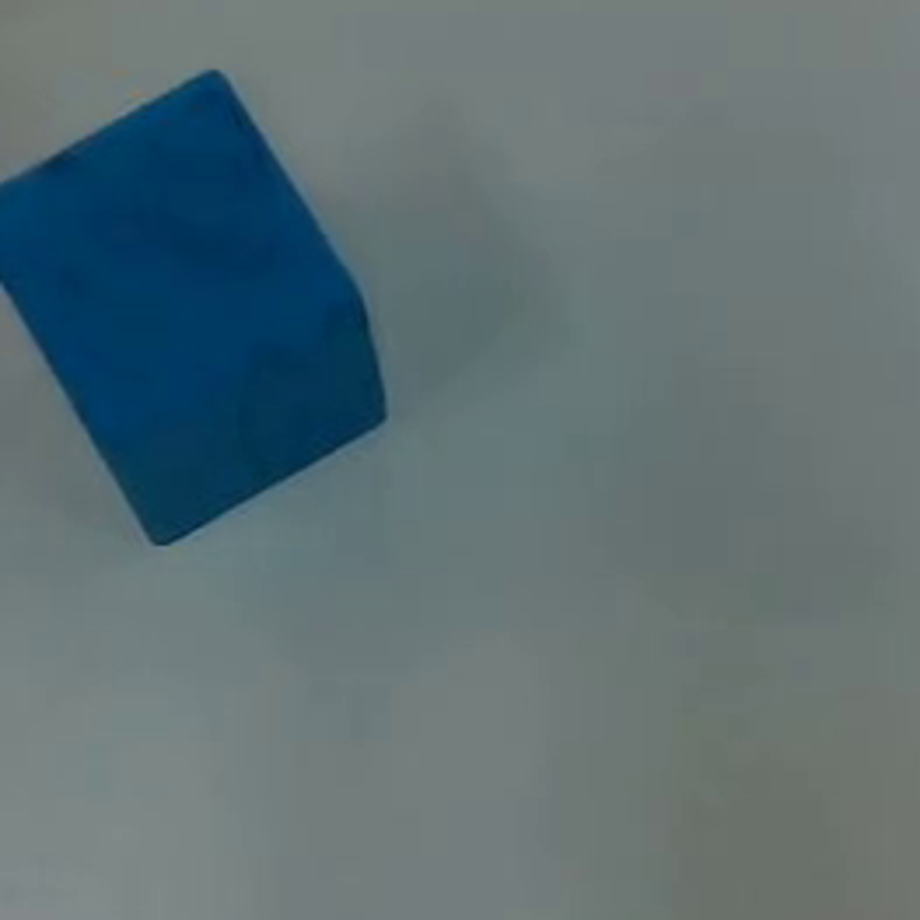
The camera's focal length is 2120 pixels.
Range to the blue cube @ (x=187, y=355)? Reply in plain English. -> The distance between the lens and the blue cube @ (x=187, y=355) is 346 millimeters.
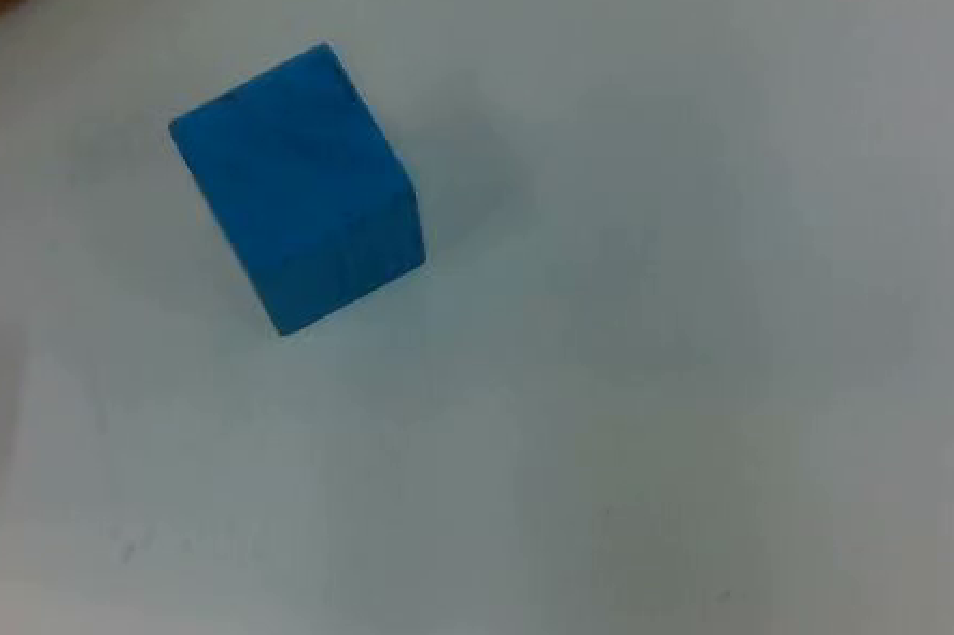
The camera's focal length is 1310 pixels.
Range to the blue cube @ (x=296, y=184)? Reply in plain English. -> The distance between the lens and the blue cube @ (x=296, y=184) is 348 millimeters.
